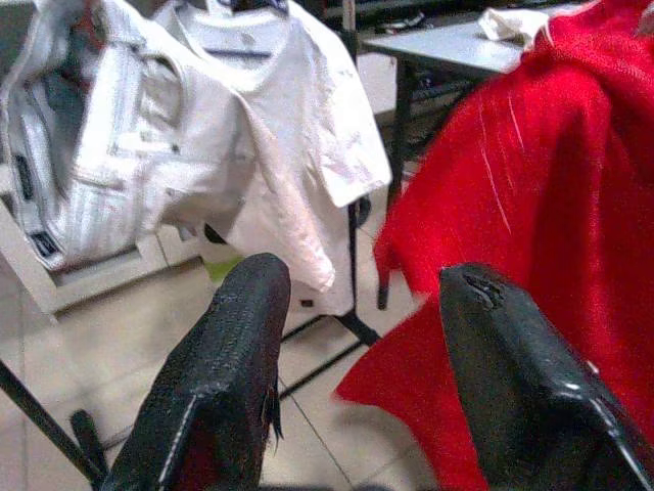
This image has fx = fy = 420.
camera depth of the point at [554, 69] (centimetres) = 18.3
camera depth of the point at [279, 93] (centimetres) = 59.7
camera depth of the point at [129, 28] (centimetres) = 46.6
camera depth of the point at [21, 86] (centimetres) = 48.2
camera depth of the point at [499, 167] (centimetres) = 19.9
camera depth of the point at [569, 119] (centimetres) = 18.0
